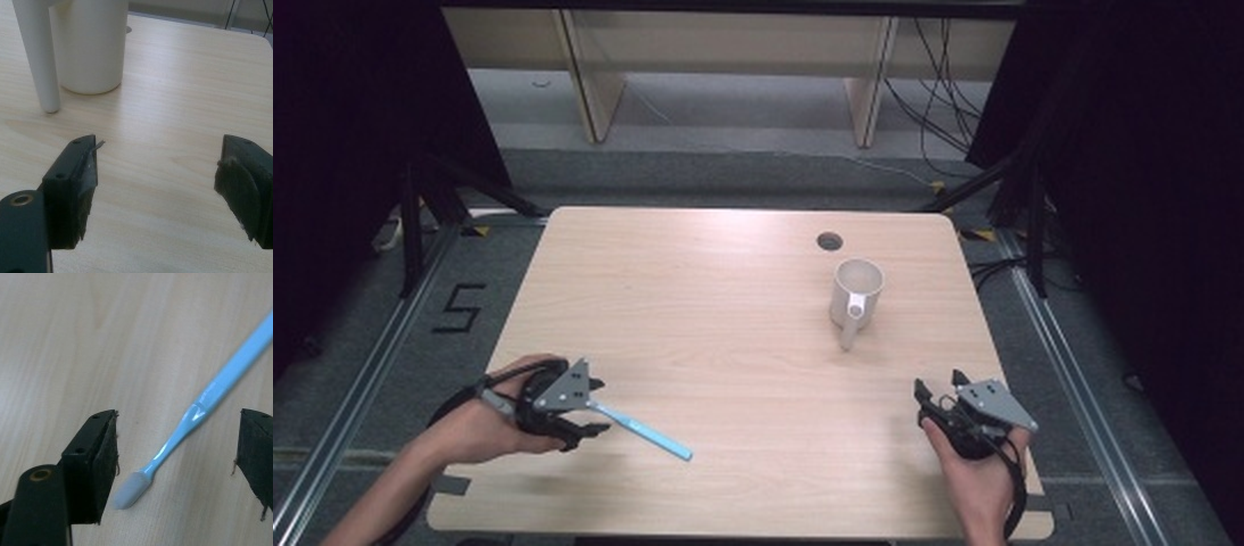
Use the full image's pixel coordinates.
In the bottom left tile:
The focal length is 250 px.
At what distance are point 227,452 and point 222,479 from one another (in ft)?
0.055

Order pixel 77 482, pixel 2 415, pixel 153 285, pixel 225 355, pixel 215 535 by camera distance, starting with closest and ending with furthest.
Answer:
1. pixel 77 482
2. pixel 215 535
3. pixel 225 355
4. pixel 153 285
5. pixel 2 415

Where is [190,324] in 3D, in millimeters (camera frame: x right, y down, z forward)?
(39, -61, 176)

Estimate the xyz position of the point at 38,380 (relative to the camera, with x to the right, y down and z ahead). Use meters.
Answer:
(-0.081, -0.024, 0.213)

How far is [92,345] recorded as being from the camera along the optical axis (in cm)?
20.2

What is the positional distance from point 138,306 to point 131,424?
0.094 meters

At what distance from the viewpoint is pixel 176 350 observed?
0.575 ft

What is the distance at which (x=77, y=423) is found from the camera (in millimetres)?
190

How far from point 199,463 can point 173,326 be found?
101 mm

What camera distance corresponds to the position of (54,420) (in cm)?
19.8

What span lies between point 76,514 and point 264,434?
6.5 cm

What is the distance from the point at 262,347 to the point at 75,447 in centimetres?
13.7

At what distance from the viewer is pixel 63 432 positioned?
0.193m

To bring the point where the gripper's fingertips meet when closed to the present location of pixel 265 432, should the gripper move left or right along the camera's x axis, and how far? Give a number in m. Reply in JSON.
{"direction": "right", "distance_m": 0.023}

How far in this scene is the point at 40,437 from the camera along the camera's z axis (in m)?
0.199

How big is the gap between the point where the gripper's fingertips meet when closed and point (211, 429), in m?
0.051

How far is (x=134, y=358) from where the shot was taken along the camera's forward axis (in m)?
0.186

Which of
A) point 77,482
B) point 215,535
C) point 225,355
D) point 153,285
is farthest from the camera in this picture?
point 153,285

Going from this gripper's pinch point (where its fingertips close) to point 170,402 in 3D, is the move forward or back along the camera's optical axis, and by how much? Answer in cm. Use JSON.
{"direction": "forward", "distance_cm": 5.6}

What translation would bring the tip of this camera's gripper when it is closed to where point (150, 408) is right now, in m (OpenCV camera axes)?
(-0.010, -0.008, 0.060)

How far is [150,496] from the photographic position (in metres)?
0.159

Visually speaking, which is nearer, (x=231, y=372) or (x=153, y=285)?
(x=231, y=372)

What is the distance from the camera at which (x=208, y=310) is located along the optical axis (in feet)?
0.570

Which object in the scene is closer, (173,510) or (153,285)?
(173,510)

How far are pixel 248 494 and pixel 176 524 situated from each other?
47mm

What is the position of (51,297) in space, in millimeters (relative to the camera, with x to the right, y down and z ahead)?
(-76, -101, 230)
